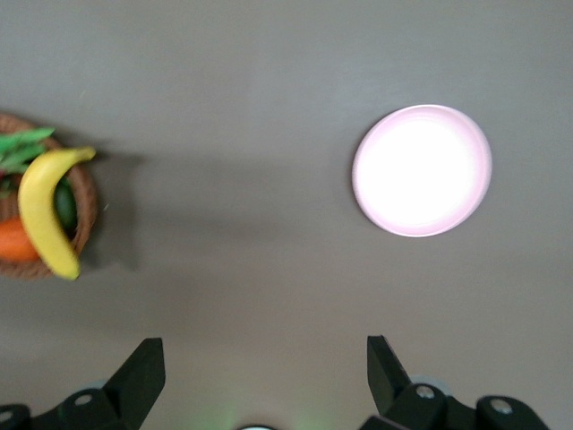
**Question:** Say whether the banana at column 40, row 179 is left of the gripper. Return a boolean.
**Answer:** true

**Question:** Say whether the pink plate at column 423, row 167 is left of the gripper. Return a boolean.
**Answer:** false

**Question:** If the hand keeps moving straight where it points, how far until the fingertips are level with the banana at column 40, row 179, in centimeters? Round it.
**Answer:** 31cm ahead.

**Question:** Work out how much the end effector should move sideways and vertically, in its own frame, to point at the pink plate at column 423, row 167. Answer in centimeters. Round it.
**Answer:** The gripper should go 22cm to the right and 9cm up.

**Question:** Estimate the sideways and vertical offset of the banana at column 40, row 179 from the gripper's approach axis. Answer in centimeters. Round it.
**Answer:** To center the banana at column 40, row 179 on the tool axis, the gripper moves 32cm to the left and 7cm up.

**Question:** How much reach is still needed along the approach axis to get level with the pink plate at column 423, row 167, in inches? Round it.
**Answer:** The pink plate at column 423, row 167: 15in.

